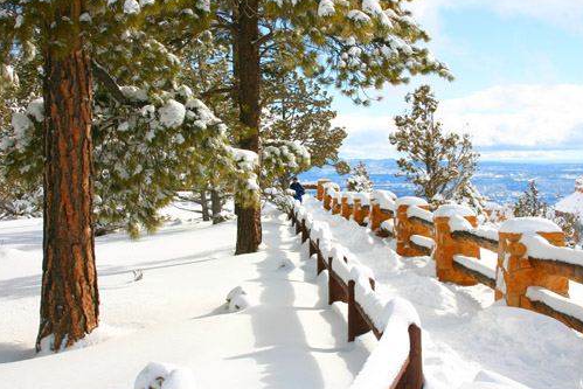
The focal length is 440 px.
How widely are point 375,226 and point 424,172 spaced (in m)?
8.23

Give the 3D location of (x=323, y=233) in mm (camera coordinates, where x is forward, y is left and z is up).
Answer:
(6738, -480, -583)

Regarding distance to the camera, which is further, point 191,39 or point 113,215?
point 191,39

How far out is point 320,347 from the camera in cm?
378

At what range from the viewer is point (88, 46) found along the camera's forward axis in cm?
517

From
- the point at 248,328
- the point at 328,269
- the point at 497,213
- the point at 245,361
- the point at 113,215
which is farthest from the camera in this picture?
the point at 497,213

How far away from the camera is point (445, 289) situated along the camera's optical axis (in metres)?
6.35

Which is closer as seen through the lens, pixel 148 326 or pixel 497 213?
pixel 148 326

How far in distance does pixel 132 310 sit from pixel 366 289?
4.05 m

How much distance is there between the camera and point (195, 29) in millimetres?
5627

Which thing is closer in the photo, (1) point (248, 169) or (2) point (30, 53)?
(2) point (30, 53)

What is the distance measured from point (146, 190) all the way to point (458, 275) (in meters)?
4.95

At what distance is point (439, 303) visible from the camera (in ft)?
19.0

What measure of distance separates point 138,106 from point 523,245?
5.16 m

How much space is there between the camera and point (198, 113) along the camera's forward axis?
606 centimetres

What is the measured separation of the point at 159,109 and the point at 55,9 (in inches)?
69.3

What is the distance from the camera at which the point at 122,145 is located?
6.53 m

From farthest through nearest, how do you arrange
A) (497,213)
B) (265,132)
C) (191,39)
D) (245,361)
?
1. (497,213)
2. (265,132)
3. (191,39)
4. (245,361)

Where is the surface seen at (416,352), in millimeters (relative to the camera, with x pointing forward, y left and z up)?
(2503, -701, -882)

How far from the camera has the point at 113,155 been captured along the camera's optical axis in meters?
6.49

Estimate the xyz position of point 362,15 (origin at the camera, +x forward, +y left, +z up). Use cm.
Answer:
(552, -90, 226)

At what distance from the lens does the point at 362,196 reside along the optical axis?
12.5 m

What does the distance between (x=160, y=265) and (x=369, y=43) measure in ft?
21.2
